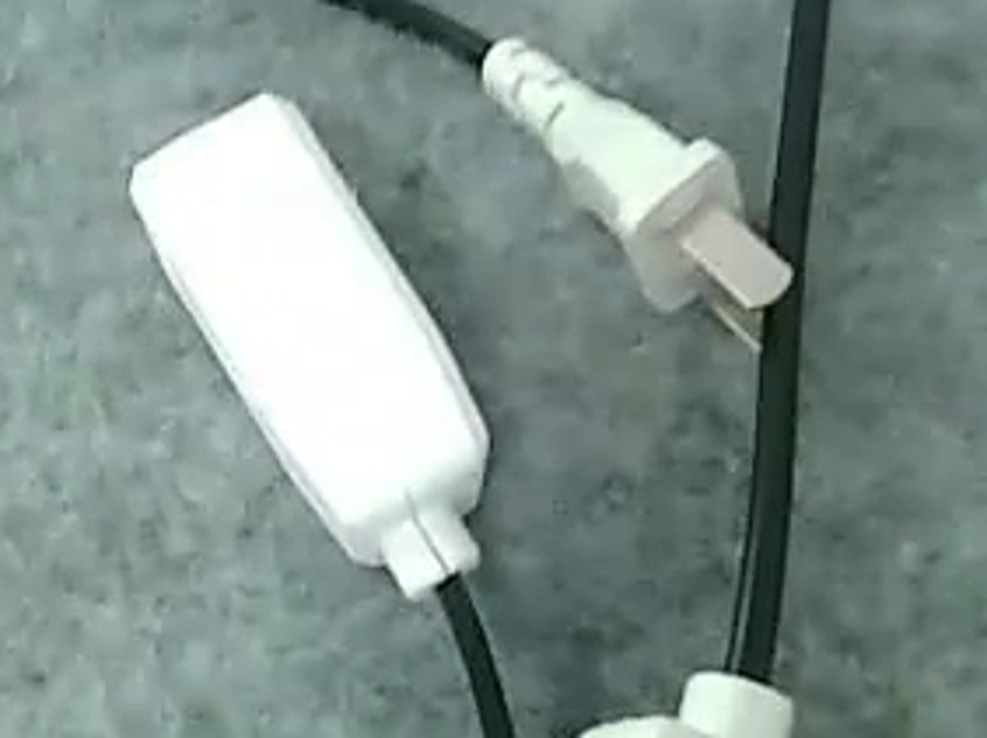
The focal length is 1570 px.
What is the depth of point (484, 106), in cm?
20.7
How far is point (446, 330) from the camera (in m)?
0.20
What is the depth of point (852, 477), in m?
0.19
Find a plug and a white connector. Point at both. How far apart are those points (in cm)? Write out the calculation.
Plug: pixel (302, 306), depth ~ 17.2 cm
White connector: pixel (659, 187), depth ~ 17.9 cm
Gap in the image plane ~ 4.3 cm
Depth gap = 17.9 - 17.2 = 0.7 cm
Distance = sqrt(gap in the image plane**2 + depth gap**2) = sqrt(4.3**2 + 0.7**2) = 4.4 cm
